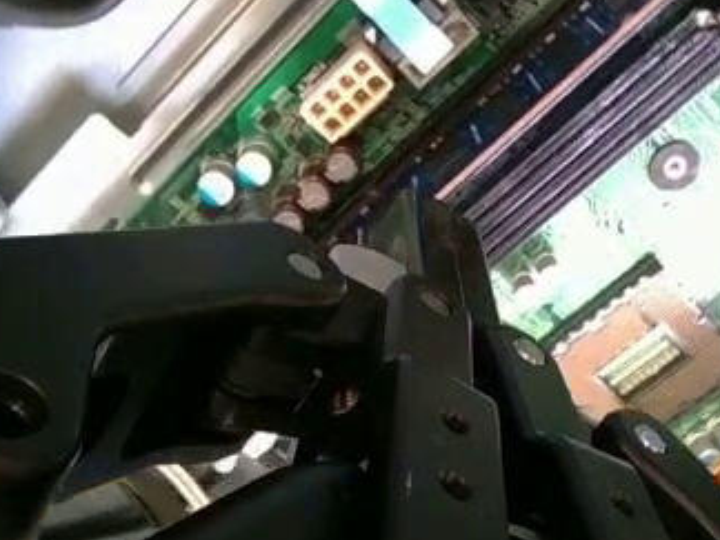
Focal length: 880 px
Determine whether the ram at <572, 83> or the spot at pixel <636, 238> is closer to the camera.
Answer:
the ram at <572, 83>
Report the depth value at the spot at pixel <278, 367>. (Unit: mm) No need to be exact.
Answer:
110 mm
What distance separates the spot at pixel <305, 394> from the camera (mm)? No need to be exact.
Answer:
113 mm
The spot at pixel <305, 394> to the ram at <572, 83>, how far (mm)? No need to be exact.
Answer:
86 mm
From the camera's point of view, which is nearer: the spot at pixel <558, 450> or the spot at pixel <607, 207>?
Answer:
the spot at pixel <558, 450>
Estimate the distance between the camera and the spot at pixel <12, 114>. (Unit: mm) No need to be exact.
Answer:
210 mm
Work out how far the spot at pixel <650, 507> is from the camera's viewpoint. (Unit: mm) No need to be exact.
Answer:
91 mm
